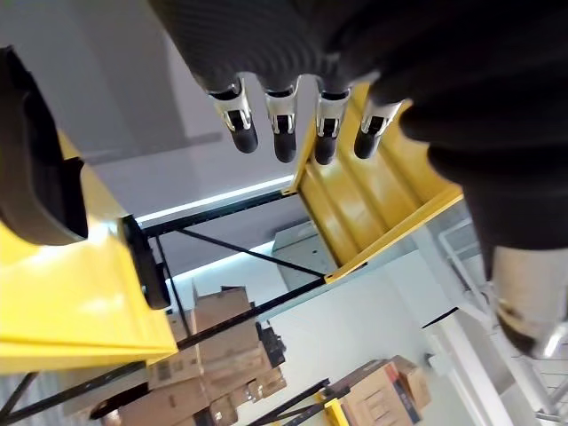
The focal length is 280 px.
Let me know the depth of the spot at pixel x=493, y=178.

~0.077 meters

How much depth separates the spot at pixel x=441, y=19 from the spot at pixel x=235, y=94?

~0.069 meters

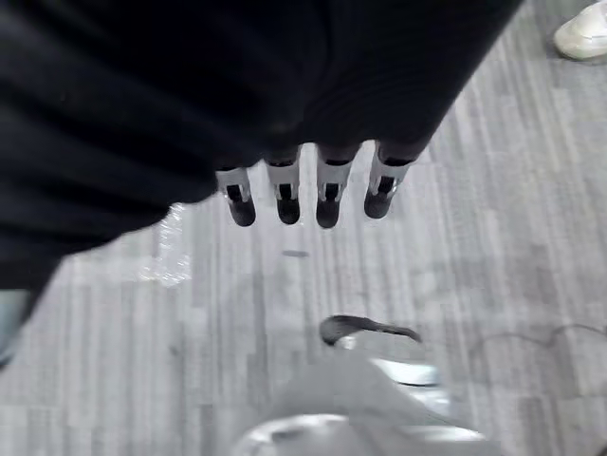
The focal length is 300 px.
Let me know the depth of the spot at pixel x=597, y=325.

~0.624 meters

